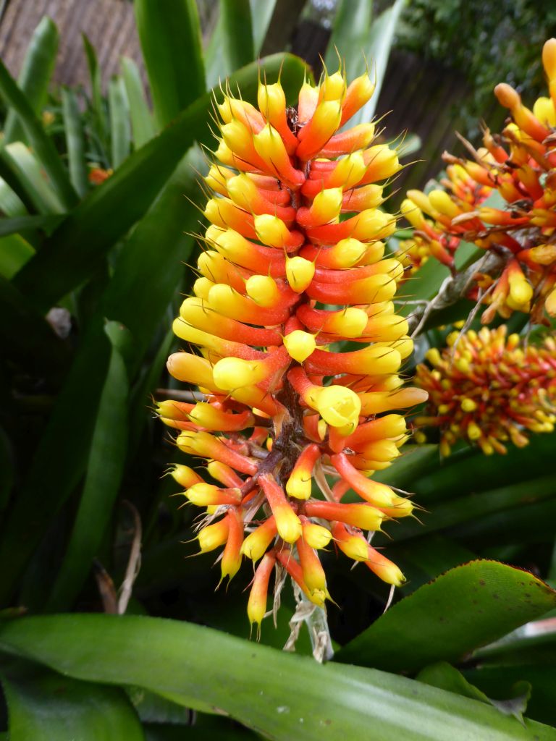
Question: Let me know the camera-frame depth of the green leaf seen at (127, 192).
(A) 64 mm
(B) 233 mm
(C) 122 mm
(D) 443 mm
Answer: B

